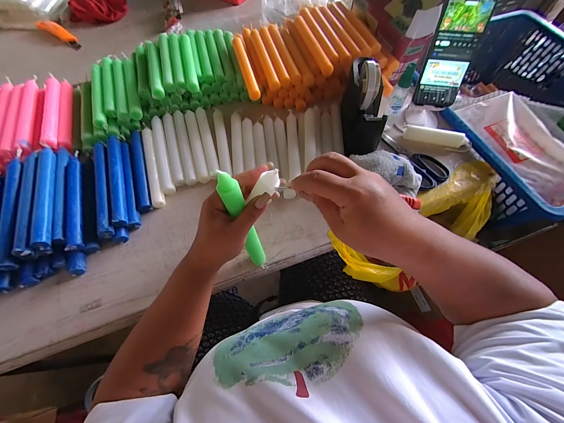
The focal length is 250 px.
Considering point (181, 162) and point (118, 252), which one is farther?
point (181, 162)

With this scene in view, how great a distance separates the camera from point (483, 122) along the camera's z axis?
1.882 feet

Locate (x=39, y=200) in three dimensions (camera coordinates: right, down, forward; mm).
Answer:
(-393, -18, 400)

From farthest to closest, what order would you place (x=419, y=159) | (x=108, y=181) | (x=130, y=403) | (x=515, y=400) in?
(x=419, y=159), (x=108, y=181), (x=130, y=403), (x=515, y=400)

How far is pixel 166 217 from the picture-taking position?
0.45m

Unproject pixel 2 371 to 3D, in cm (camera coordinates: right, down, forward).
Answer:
(-40.7, 23.4, 36.0)

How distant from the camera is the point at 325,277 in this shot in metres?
0.53

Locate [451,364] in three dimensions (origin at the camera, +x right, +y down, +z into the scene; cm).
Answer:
(13.4, 12.1, 19.5)

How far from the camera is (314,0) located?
0.68m

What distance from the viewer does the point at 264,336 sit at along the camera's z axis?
0.27m

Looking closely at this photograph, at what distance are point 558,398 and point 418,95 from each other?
0.47 meters

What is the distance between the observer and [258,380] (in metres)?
0.21

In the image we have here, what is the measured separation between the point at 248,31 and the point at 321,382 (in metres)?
0.71

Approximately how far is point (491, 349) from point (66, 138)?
728 millimetres

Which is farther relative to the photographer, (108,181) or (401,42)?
(401,42)

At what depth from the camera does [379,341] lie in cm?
23.4

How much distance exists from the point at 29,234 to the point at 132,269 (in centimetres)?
15.3

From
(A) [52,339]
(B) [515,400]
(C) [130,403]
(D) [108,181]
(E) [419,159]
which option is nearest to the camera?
(B) [515,400]

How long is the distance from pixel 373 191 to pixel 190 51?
22.54 inches

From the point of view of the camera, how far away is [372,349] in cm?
22.2

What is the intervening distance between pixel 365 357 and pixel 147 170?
468 millimetres

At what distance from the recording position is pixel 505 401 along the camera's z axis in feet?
0.57

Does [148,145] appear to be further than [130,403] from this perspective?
Yes
